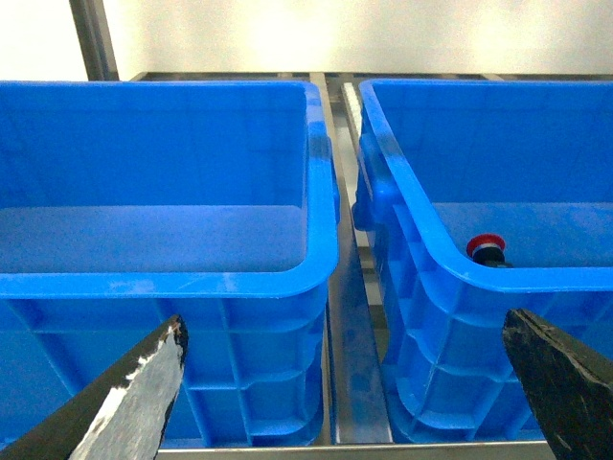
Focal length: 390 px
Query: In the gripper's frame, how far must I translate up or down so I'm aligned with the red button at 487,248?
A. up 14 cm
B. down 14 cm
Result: B
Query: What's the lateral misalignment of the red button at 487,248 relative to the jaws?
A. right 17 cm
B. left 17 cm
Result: A
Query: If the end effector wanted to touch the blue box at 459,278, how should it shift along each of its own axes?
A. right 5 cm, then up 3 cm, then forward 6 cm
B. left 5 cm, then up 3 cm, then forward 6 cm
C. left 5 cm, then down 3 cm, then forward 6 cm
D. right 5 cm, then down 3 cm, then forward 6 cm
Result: D
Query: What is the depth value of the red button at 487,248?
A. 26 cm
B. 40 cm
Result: B
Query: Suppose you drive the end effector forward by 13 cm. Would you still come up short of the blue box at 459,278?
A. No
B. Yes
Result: A
